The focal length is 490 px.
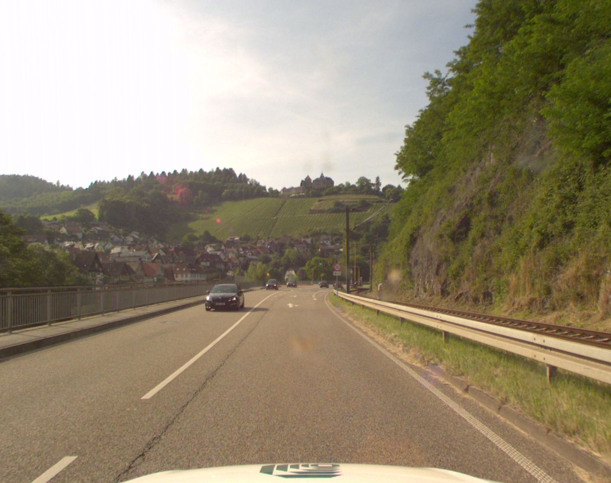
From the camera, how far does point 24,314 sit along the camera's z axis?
14.0 metres

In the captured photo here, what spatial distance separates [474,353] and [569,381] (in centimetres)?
174

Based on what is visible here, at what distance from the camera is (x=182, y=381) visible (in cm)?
744

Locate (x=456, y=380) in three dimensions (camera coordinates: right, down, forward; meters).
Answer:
(2.13, 1.95, 6.81)

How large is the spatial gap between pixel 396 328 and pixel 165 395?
7.11 metres

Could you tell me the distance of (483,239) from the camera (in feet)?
98.8

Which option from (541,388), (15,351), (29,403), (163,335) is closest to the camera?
(541,388)

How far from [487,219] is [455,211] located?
4.94m

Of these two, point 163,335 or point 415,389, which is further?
point 163,335

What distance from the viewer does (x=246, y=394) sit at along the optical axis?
259 inches

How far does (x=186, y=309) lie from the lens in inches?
1090

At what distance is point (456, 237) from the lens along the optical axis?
110ft

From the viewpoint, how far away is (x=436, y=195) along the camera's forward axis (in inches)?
1664

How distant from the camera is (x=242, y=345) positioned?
458 inches

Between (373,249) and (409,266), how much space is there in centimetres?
2852

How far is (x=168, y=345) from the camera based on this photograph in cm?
1170

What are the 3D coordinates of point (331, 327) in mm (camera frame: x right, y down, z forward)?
(855, 2853, 16144)

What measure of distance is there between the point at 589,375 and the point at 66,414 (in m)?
5.70

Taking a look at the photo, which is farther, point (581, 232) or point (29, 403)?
point (581, 232)

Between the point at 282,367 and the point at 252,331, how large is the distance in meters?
6.62

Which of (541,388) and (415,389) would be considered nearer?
(541,388)

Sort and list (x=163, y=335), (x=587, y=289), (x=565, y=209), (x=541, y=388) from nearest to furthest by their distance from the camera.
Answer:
(x=541, y=388) → (x=163, y=335) → (x=587, y=289) → (x=565, y=209)

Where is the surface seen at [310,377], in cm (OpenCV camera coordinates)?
(6, 213, 756)
